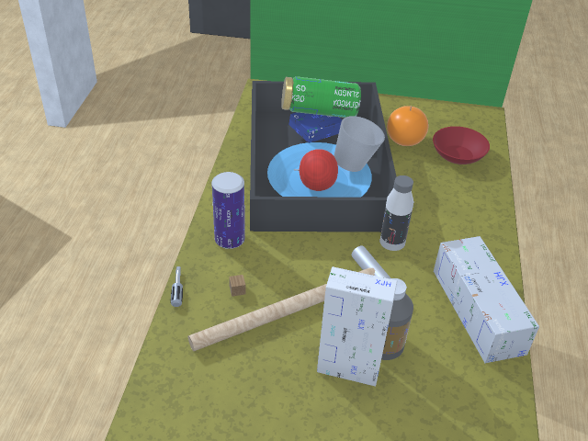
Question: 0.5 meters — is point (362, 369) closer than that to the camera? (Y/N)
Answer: N

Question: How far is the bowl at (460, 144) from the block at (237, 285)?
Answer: Best guess: 0.604 meters.

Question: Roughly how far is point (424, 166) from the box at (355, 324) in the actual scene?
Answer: It comes to 0.554 meters.

